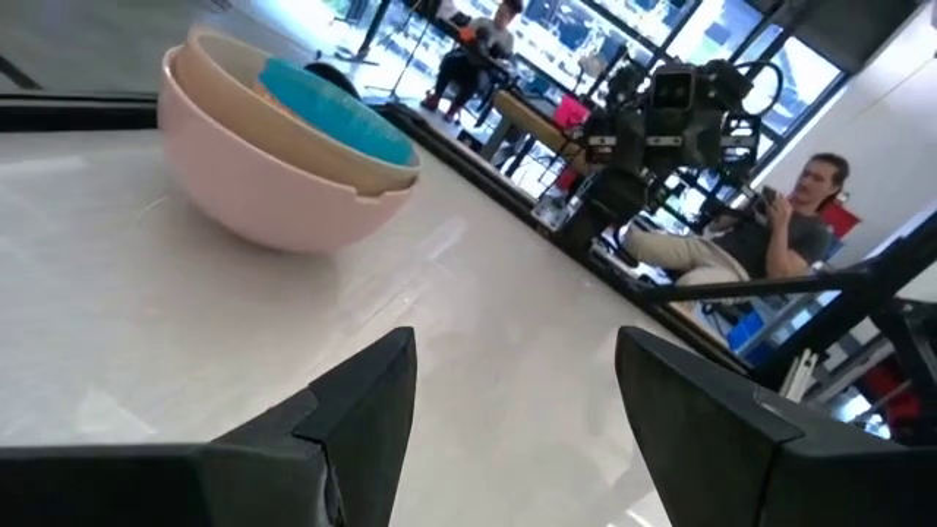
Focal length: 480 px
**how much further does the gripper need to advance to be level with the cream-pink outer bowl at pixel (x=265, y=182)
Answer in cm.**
18.0 cm from the fingertips.

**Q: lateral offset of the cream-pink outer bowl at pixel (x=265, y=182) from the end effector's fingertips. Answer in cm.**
13.2 cm to the left, more or less.

